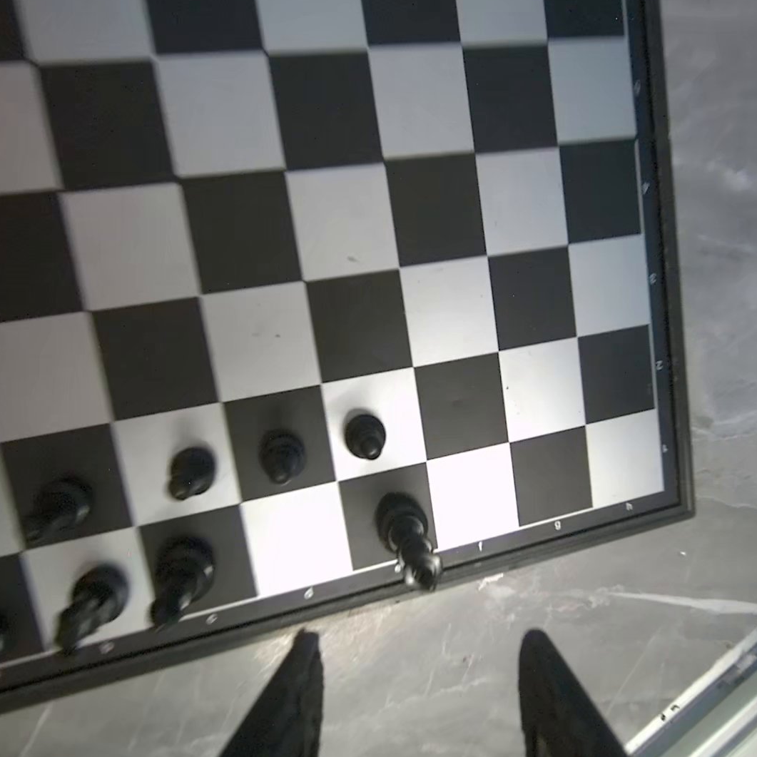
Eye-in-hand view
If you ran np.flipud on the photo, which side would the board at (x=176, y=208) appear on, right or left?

left

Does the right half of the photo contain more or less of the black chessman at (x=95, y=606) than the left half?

less

